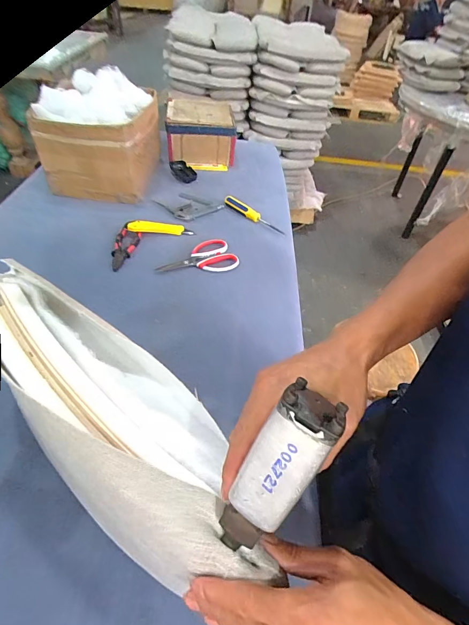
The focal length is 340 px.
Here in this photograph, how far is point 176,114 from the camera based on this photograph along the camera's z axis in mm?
1075

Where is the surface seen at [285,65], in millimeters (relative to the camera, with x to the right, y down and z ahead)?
(256, -1237, 1698)

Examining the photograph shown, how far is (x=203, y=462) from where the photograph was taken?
0.296 metres

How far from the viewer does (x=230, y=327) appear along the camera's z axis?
0.655 metres

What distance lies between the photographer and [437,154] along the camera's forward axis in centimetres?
188.9

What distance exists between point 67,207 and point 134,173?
7.94 inches

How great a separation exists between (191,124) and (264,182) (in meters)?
0.280

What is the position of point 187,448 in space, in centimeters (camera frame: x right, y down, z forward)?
(-4.2, 12.2, 30.4)

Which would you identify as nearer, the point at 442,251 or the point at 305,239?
the point at 442,251

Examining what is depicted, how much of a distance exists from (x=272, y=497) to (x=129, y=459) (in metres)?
0.111

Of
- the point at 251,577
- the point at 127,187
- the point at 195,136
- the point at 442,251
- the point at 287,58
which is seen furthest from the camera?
the point at 287,58

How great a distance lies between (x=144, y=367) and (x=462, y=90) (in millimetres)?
2354

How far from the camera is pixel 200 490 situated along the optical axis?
0.869 ft

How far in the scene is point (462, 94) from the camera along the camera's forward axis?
1827 millimetres

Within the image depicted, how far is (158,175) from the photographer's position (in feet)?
3.152

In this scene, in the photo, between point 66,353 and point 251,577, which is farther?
point 66,353

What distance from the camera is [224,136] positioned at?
107.7 cm

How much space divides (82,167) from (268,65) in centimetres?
131.8

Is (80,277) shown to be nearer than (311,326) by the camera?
Yes

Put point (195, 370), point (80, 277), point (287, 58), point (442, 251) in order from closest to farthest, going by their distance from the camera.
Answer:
point (442, 251), point (195, 370), point (80, 277), point (287, 58)

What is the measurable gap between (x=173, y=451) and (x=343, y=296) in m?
1.758

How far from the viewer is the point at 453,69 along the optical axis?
1.727m

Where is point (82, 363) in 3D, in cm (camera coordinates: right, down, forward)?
(-14.6, 4.9, 32.6)
